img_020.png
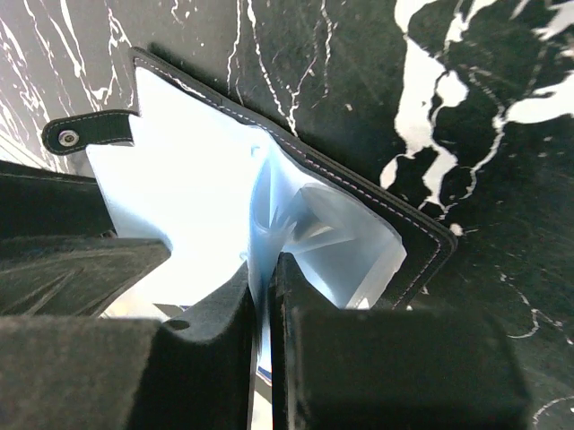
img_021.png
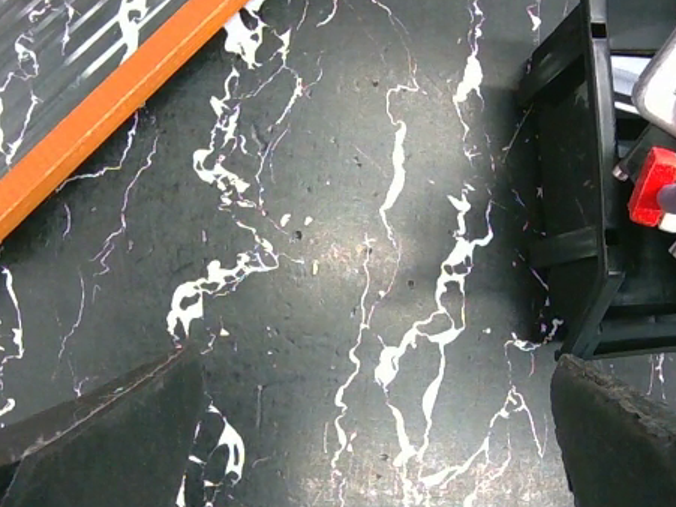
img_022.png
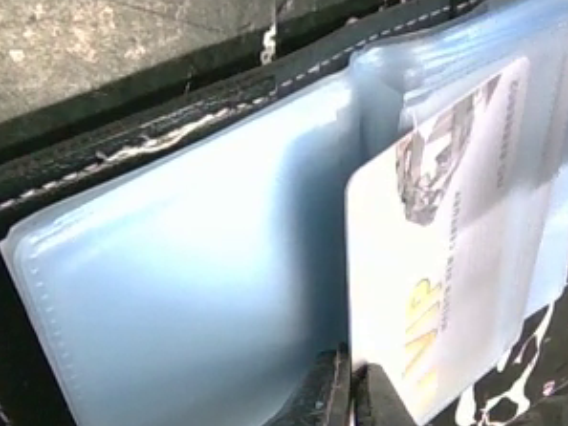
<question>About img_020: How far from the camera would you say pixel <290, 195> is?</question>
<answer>About 5.3 inches from the camera.</answer>
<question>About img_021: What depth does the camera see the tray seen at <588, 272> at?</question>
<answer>It's roughly 10.1 inches from the lens.</answer>
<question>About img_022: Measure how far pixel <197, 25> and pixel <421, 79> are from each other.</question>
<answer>Around 1.5 inches, point to point.</answer>
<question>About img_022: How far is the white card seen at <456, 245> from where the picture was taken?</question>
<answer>It's about 6.0 inches away.</answer>
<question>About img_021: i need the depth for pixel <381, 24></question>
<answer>It's about 12.8 inches away.</answer>
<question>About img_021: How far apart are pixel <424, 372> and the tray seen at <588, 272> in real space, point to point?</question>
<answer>approx 3.9 inches</answer>
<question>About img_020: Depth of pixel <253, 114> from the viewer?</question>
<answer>5.4 inches, roughly.</answer>
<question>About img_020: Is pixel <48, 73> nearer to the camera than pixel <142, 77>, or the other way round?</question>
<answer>Pixel <142, 77> is closest.</answer>
